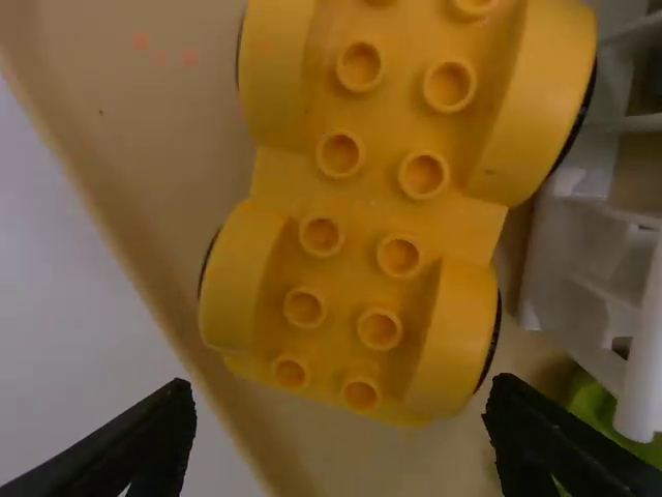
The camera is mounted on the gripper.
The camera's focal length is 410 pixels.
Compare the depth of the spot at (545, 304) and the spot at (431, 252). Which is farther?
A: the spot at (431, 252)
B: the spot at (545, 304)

B

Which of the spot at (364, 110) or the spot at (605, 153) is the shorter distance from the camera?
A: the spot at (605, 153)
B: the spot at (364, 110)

B

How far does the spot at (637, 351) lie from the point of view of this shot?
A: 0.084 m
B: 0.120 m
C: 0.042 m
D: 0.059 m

D

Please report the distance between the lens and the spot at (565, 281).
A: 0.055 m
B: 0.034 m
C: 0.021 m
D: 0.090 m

D

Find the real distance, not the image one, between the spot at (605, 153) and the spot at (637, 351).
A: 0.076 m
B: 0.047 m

B

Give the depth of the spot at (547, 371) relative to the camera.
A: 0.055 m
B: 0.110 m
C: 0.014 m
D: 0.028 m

B

